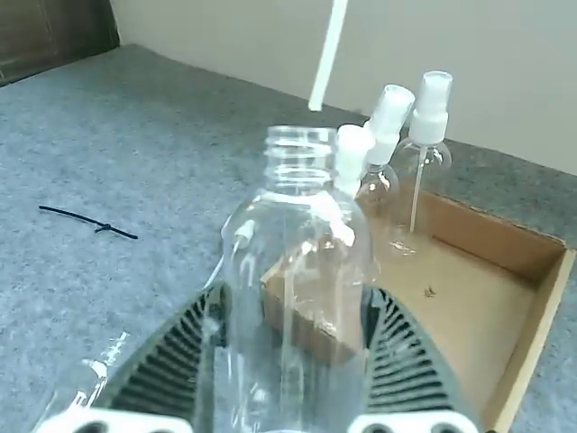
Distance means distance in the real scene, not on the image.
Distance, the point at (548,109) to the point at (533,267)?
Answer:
Around 7.2 inches
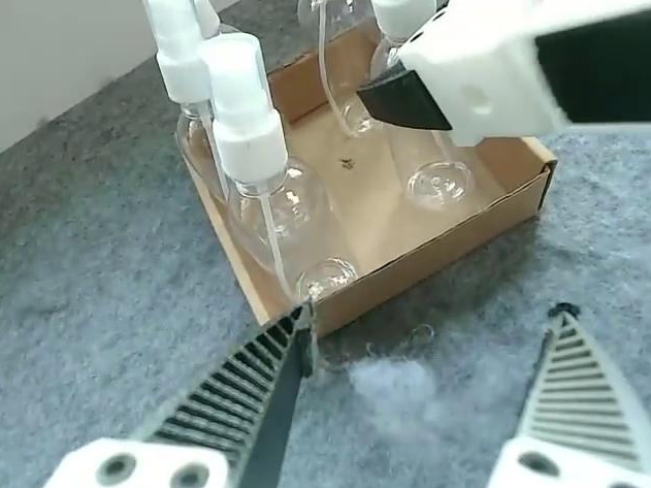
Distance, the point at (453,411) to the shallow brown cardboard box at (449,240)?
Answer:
Around 3.0 inches
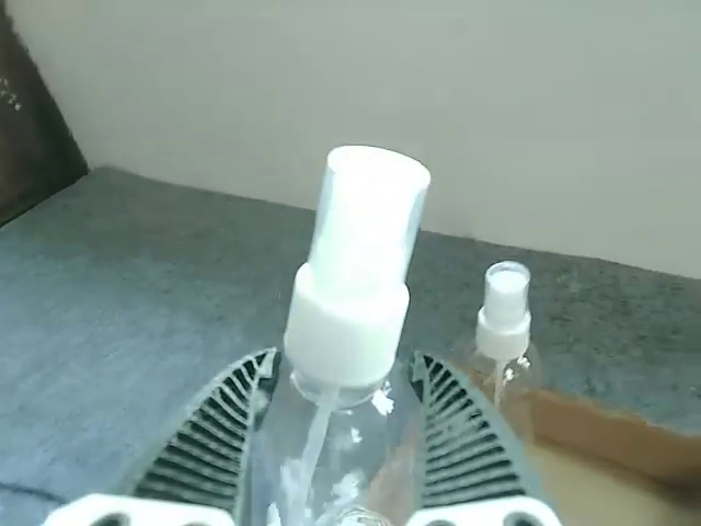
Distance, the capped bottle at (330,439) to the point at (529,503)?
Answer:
Around 1.8 inches
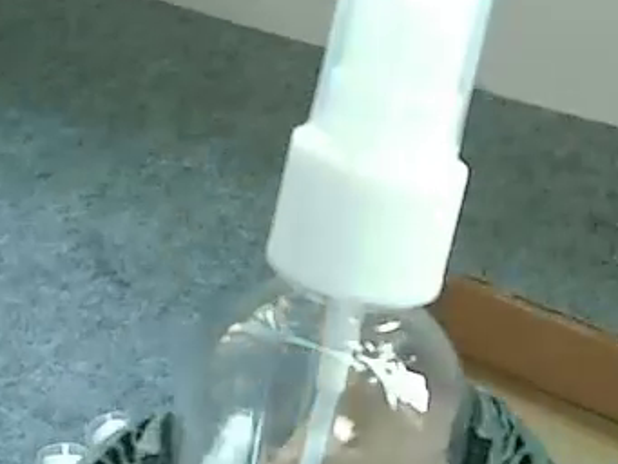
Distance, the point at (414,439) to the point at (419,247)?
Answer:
Around 1.0 inches
